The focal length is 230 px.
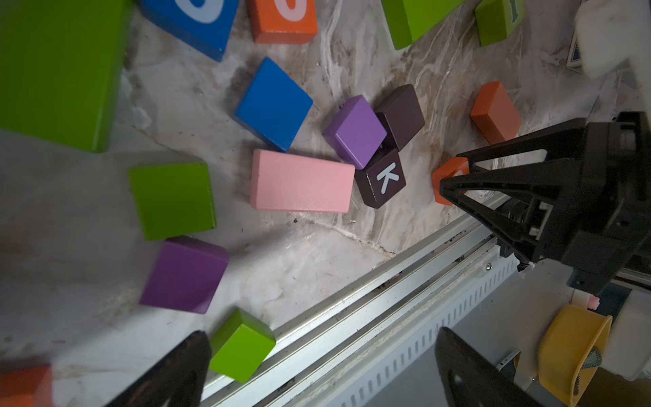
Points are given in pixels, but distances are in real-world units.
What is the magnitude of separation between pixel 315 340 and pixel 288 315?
1.42 inches

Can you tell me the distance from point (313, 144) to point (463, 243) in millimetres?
214

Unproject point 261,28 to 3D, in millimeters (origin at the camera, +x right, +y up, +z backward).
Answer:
(-27, 75, -101)

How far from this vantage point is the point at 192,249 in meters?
0.109

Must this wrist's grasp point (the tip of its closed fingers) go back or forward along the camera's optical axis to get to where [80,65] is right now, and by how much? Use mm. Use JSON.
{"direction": "back", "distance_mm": 17}

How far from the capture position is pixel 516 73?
9.09 inches

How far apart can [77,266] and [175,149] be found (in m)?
0.064

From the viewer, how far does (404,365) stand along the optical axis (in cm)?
24.9

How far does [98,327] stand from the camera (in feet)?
0.364

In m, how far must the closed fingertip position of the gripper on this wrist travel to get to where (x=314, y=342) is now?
0.097

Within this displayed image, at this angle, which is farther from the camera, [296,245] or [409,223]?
[409,223]

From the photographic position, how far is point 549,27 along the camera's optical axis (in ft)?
0.792

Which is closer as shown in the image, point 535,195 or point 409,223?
point 535,195

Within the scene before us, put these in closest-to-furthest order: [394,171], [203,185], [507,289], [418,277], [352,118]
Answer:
1. [203,185]
2. [352,118]
3. [394,171]
4. [418,277]
5. [507,289]

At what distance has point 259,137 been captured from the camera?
4.79 inches

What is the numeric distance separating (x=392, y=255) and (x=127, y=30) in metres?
0.205

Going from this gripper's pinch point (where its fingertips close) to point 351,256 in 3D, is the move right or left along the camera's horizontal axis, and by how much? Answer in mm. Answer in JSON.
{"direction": "right", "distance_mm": 23}

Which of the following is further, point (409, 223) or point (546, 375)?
point (546, 375)

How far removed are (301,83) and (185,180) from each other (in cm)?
7.9

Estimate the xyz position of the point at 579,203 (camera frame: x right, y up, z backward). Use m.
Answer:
(0.143, 0.003, -0.127)

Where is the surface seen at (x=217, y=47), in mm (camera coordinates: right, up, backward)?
(-44, 63, -95)

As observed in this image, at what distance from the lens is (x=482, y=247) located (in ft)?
0.930

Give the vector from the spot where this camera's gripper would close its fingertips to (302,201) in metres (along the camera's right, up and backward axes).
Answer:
(-0.011, 0.055, -0.035)

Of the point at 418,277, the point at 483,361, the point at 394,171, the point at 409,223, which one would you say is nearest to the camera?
the point at 483,361

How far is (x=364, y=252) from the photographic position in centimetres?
18.5

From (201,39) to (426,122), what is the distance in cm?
16.2

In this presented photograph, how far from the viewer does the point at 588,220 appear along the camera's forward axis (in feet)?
0.430
